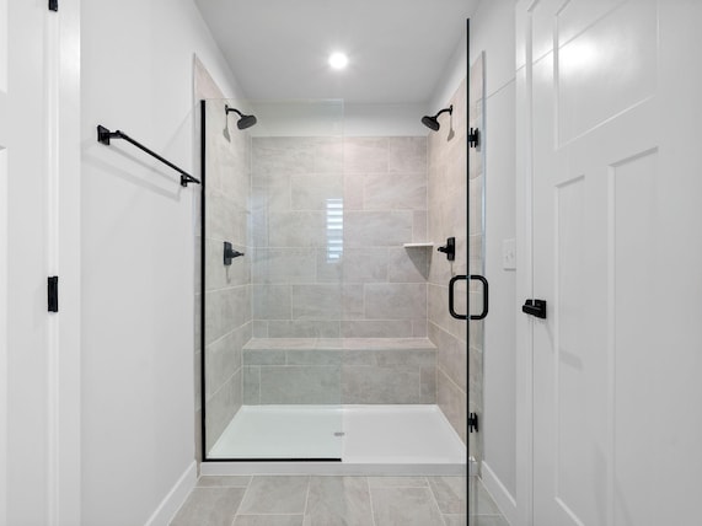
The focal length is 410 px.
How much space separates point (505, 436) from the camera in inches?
66.0

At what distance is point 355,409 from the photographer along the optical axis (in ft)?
10.2

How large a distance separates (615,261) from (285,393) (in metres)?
1.77

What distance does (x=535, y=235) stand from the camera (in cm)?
145

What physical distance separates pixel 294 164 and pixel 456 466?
1873mm

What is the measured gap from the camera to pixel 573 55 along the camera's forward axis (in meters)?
1.22

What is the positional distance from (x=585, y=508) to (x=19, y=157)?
1712 millimetres

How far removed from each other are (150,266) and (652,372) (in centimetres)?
167

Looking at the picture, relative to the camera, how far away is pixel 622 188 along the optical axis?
1.02 meters

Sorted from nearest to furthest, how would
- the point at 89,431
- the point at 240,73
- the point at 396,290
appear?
the point at 89,431 < the point at 240,73 < the point at 396,290

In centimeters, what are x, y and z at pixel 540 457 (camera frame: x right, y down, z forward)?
(66, 68, 143)

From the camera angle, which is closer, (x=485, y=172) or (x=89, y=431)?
(x=89, y=431)

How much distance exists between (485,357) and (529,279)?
0.49 metres

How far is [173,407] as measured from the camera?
1.85 meters

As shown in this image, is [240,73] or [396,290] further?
[396,290]

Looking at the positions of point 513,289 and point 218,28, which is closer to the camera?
point 513,289

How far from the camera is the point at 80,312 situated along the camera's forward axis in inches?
43.9

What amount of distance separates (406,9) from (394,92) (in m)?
1.09

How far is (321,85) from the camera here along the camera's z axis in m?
3.13

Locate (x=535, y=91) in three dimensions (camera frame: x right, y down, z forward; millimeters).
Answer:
(643, -599, 1432)

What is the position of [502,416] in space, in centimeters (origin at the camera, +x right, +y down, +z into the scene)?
(63, 64, 170)

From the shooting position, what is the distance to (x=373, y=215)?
3559mm

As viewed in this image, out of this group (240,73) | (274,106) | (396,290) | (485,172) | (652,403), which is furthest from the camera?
(396,290)
